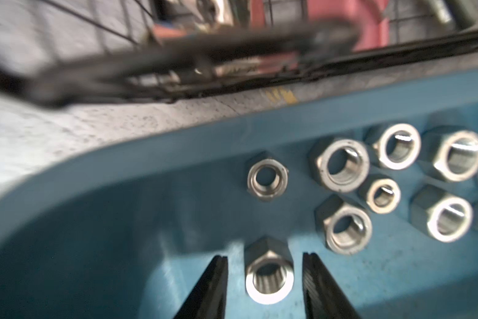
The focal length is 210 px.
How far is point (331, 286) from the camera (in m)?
0.070
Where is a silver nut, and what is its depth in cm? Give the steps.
Location: (267, 255)
Opposite edges: (245, 271), (293, 269)
Apparent size = √((293 − 245)² + (271 − 269)²) = 48 px
Physical size ≈ 2.4 cm
Distance from the camera = focal length × physical size / apparent size = 210 × 2.4 / 48 = 10.5 cm
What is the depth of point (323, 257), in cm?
11.2
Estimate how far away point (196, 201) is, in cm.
9.7
